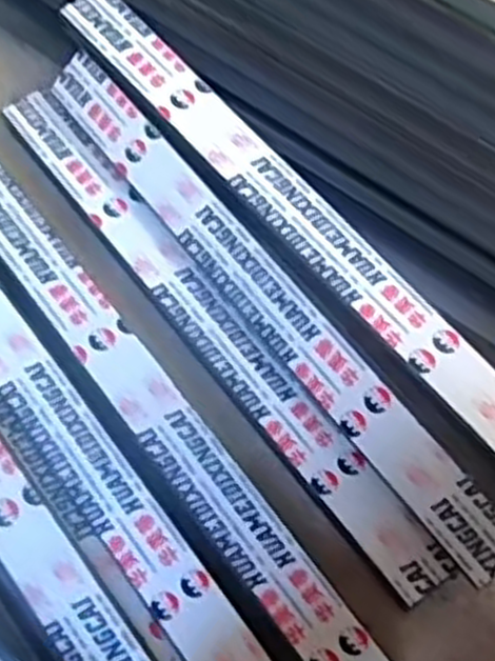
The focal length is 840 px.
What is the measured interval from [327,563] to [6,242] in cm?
43.1

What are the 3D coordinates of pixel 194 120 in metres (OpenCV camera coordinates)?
(-0.047, -0.196, 0.847)

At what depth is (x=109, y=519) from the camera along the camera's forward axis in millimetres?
705

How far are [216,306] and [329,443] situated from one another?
173 millimetres

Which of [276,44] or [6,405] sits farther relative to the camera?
[276,44]

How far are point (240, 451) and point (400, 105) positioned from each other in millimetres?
354

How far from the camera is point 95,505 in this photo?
0.712 meters

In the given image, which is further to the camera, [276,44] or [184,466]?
[276,44]

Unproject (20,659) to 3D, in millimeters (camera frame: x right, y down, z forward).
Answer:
(-170, 248, 627)

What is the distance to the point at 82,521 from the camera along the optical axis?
70.8 cm

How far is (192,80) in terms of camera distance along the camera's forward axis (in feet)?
2.845

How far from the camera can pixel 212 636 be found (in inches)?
25.44

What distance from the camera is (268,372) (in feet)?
2.508

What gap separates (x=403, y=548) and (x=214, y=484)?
0.168 metres

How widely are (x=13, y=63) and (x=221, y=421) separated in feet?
1.575

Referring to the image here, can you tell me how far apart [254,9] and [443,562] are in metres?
0.562

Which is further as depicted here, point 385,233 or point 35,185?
point 35,185

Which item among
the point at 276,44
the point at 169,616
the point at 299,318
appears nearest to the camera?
the point at 169,616

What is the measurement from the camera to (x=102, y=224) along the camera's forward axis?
2.821 feet

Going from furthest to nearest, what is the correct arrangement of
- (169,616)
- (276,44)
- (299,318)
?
(276,44)
(299,318)
(169,616)

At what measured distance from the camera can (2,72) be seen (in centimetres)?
98.4

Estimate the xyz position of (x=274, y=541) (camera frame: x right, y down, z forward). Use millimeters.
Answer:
(21, 173, 675)

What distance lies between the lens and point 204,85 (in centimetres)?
86.2
